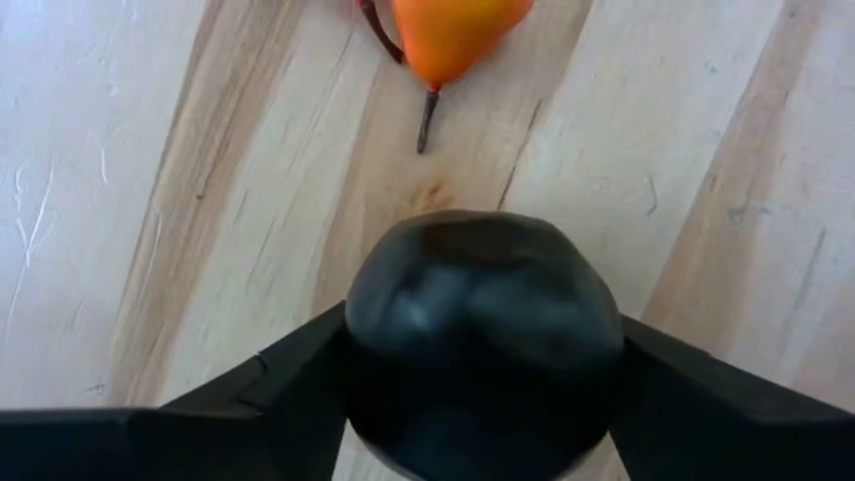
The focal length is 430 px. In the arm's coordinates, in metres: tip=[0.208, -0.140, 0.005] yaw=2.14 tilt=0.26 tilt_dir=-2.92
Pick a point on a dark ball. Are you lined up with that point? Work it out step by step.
Dark ball: pixel (485, 318)
Going straight down, the gripper lands at: (471, 320)
Error right in the image: about -0.004 m
Error up in the image: about 0.011 m
Image right, in the arm's axes = (cos(yaw), sin(yaw)) = (cos(2.14), sin(2.14)) = (-0.539, 0.842)
Image up, in the arm's axes = (-sin(yaw), cos(yaw)) = (-0.842, -0.539)
Move = error right * image right + error up * image up = -0.004 * (-0.539, 0.842) + 0.011 * (-0.842, -0.539) = (-0.007, -0.009) m
Target = tip + move = (0.208, -0.140) + (-0.007, -0.009) = (0.201, -0.149) m
Length of the move = sqrt((-0.007)^2 + (-0.009)^2) = 0.011 m
Lined up (within 0.02 m)? 0.011 < 0.02, so yes
